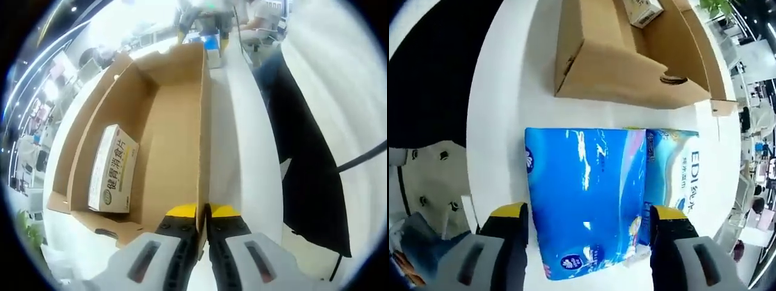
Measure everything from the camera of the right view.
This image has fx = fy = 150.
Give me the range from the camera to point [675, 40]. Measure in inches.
about 5.3 in
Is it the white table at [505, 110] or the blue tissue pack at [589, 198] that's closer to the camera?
the blue tissue pack
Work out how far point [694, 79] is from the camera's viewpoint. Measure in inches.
about 5.0 in
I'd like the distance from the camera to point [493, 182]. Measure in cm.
about 12.5 cm
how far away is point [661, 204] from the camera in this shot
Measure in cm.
about 12.6 cm
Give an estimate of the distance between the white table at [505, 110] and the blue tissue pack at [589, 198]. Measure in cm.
about 11.3 cm
